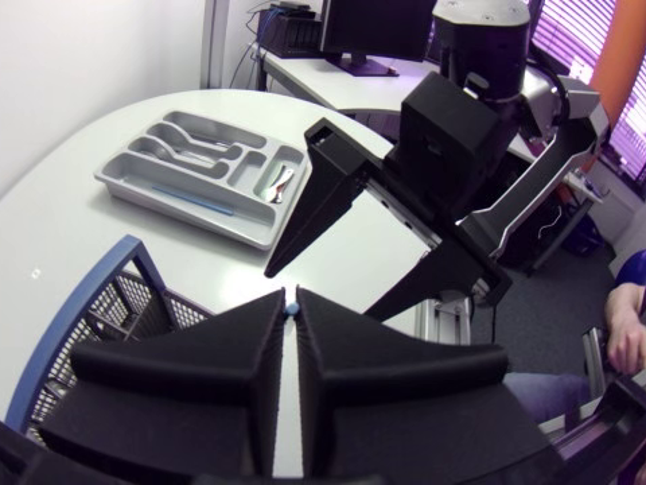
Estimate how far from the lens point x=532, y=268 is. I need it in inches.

About 66.8 in.

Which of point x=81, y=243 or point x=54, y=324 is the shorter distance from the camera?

Point x=54, y=324.

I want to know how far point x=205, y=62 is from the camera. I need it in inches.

About 30.9 in.

